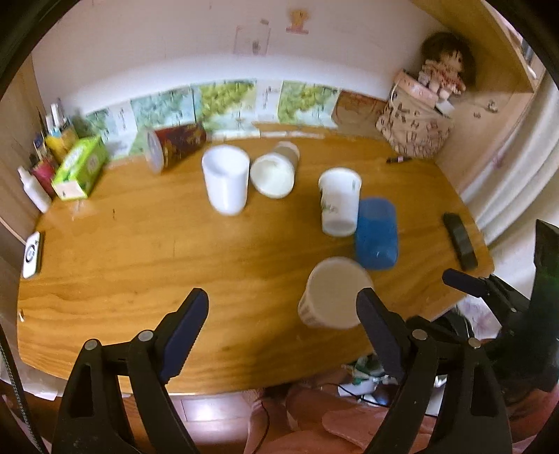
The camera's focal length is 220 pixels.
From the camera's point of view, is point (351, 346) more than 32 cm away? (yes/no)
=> no
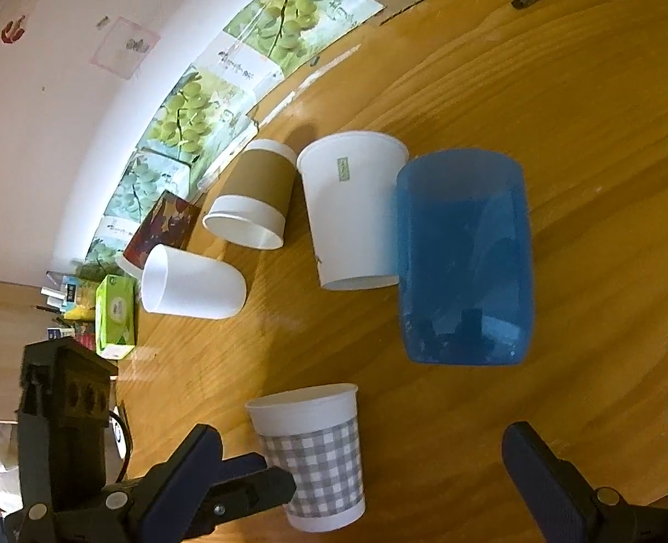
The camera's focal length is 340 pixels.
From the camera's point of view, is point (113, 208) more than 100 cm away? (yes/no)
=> no
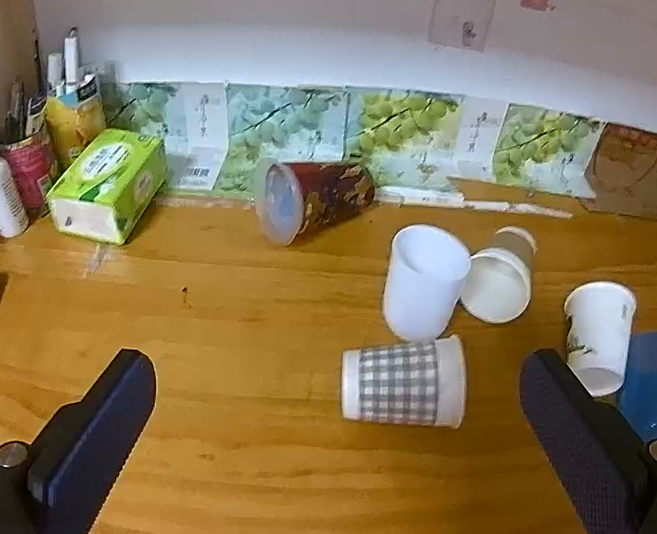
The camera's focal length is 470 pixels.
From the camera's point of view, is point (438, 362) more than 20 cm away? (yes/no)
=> yes
